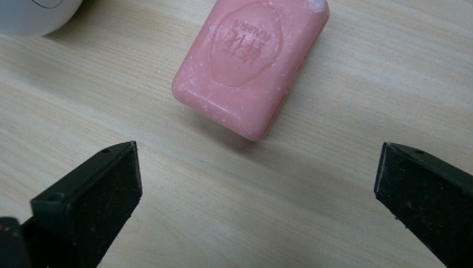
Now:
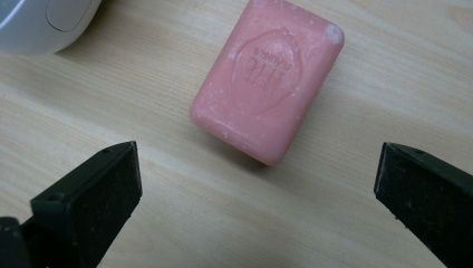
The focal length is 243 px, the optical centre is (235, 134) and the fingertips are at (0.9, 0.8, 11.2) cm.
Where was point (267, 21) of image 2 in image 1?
out of view
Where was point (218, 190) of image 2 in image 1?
[204, 170]
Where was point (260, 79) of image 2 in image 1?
[239, 50]
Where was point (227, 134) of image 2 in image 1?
[206, 107]
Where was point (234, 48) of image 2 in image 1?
[215, 21]
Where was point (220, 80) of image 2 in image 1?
[200, 54]
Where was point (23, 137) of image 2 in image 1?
[22, 120]
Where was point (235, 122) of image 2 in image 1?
[215, 94]
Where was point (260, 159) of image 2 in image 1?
[241, 132]
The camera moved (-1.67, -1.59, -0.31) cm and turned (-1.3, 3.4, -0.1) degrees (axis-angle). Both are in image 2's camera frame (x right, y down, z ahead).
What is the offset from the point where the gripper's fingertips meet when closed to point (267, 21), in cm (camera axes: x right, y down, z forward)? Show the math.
In image 1: out of view, so can't triangulate
Depth ~ 11.9 cm
Right of the camera = (x - centre x) * depth / focal length = (267 - 235) * 11.9 / 243 = 1.6 cm
Down from the camera = (y - centre y) * depth / focal length = (21 - 134) * 11.9 / 243 = -5.5 cm
From the fingertips = (right, down, depth) - fingertips = (1.6, -5.5, 11.9) - (0.9, 0.8, 11.2) = (0.7, -6.3, 0.7) cm
Would the fingertips close on that exact spot? no
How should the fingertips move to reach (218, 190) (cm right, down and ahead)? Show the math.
In image 1: (204, 170)
Lens distortion: small
Without the rotation = (204, 170) rotated by (1.3, -3.4, 0.1) degrees = (189, 165)
Parallax in x = 189 - 218 = -29 px
Pixels from centre = 189 - 235 = -46 px
Depth = (focal length * move right - pixels from centre * move ahead) / parallax = (243 * (-1.67) - (-46) * (-0.31)) / (-29) = (-405.81 - 14.26) / (-29) = -420.07 / (-29) = 14.5 cm
Right of the camera = (x - centre x) * depth / focal length = (218 - 235) * 14.5 / 243 = -1.0 cm
Down from the camera = (y - centre y) * depth / focal length = (190 - 134) * 14.5 / 243 = 3.3 cm
From the fingertips = (right, down, depth) - fingertips = (-1.0, 3.3, 14.5) - (0.9, 0.8, 11.2) = (-1.9, 2.5, 3.3) cm
Would the fingertips close on that exact spot? no
